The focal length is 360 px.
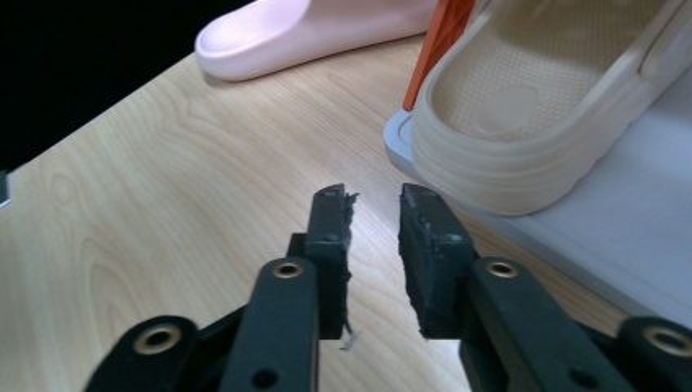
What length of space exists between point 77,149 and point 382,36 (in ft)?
0.953

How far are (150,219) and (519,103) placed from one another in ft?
0.806

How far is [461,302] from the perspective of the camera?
3.06 inches

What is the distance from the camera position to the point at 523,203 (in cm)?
16.6

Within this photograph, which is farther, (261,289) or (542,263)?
(542,263)

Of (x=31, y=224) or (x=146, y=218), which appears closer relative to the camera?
(x=146, y=218)

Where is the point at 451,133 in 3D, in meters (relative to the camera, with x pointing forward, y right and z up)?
(0.152, 0.045, 0.027)

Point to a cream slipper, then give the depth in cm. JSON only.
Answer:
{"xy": [539, 98], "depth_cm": 17.7}

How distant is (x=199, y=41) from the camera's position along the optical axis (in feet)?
1.056

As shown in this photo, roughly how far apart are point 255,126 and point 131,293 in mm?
145

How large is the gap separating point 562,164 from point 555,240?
0.040 metres

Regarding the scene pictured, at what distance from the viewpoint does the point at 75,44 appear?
1.177ft

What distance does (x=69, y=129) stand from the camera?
36.7cm

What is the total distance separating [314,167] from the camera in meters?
0.242

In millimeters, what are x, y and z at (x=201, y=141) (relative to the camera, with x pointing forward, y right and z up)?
(286, -116, 44)

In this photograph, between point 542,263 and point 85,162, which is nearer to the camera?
point 542,263

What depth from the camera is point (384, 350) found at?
16.8 cm

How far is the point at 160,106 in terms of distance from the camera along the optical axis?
32.8 cm
